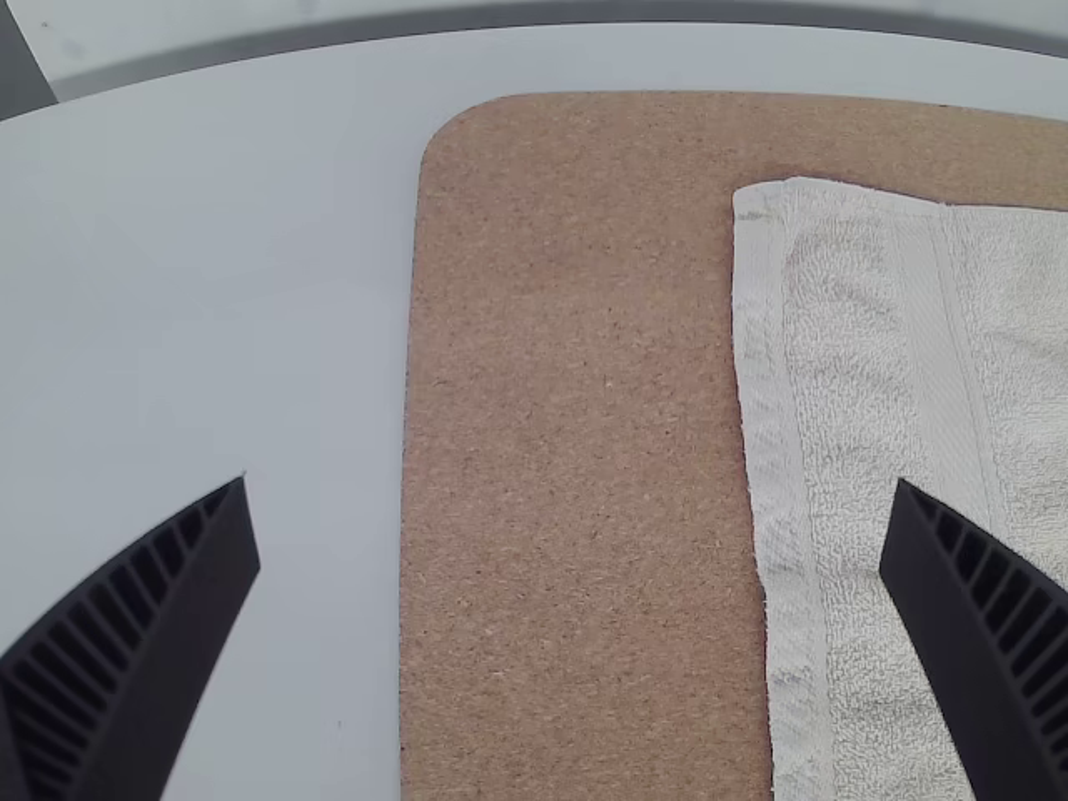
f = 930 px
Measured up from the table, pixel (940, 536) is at 154 mm.
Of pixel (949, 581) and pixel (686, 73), pixel (686, 73) is lower.
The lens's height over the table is 269 mm.
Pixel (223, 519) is 154 mm above the table.
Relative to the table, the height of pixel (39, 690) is 186 mm.
